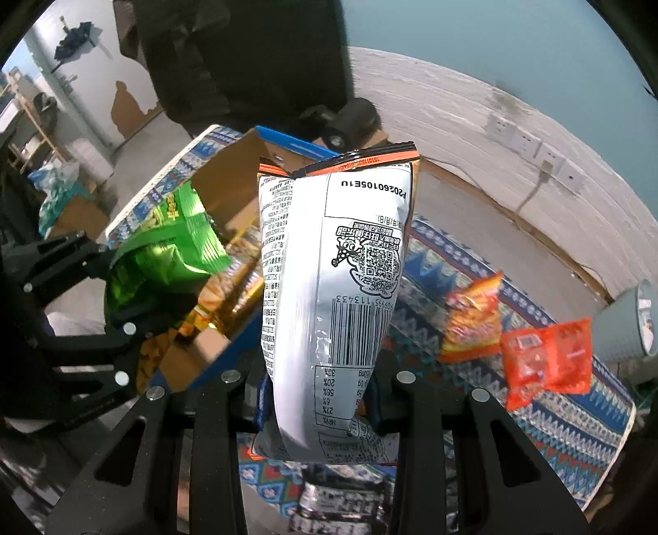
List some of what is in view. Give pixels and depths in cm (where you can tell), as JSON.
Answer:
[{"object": "box", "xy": [230, 181], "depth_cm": 36.0}, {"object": "patterned blue cloth", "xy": [555, 412]}, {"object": "green bag", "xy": [165, 255], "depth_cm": 11.1}, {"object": "orange snack packet", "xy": [473, 321], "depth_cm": 22.6}, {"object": "red clear packet", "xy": [547, 362]}]

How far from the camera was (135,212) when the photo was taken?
0.474 m

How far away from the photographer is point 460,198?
0.774m

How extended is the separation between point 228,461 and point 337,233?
7.3 centimetres

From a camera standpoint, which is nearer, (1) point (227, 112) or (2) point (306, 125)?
(1) point (227, 112)

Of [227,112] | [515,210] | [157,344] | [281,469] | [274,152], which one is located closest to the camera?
[157,344]

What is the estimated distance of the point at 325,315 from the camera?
73 mm

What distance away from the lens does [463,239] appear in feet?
2.363

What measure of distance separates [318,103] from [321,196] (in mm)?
829

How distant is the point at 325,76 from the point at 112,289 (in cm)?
85.1

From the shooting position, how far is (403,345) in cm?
27.0

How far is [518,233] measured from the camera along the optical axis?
67.3cm

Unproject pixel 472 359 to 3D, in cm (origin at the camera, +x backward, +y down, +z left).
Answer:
(-24.4, 10.9, -18.0)

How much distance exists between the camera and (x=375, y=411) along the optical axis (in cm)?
6.7

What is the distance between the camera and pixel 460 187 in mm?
786

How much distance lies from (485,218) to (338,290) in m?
0.879

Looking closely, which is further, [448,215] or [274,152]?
[448,215]

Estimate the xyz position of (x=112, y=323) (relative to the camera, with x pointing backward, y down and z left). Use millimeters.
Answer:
(-97, 30, 106)
